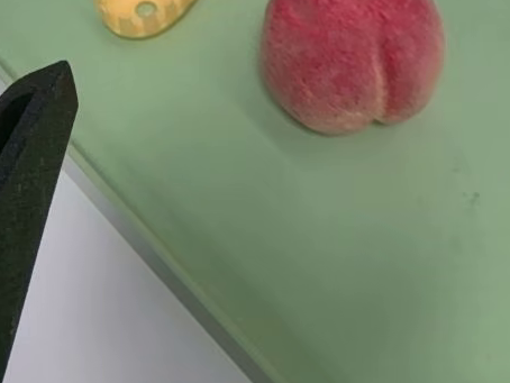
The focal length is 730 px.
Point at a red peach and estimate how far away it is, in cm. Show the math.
Location: (352, 39)
Endpoints: (260, 55), (441, 24)
Size in the image = √((441 − 260)² + (55 − 24)²) = 184 px
Physical size ≈ 7.0 cm
Distance = focal length × physical size ÷ size in the image = 730 × 7.0 ÷ 184 = 27.8 cm
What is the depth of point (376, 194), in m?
0.300
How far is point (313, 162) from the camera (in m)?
0.305
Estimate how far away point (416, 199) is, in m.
0.300
